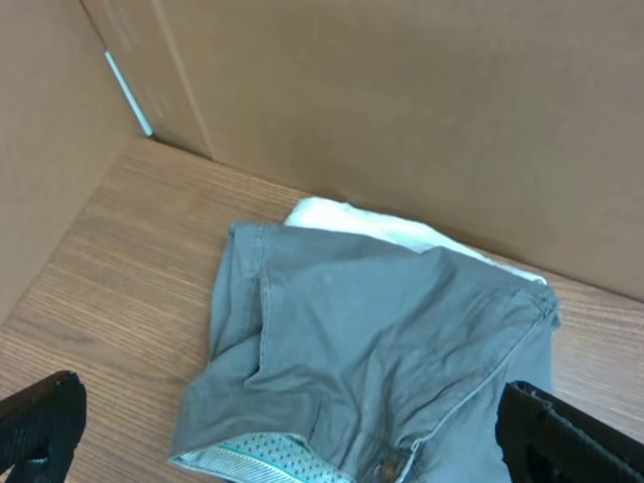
(1) How far off is the spot at pixel (71, 212) from whoever took this picture (meters)? Leave out the unit.
Solution: 0.501
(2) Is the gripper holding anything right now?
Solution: No, its fingers are wide apart and nothing is gripped between them.
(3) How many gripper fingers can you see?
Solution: Two black fingers are visible, one at the lower left and one at the lower right.
(4) In terms of depth, which comes first from the camera: the shorts at (380, 350) or the point at (387, 227)?
Solution: shorts
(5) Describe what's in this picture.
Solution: A bunched gray-blue garment with a patterned light teal lining lies on a wood-grain surface, with something white behind it, brown cardboard walls around and black gripper fingers at the lower edges.
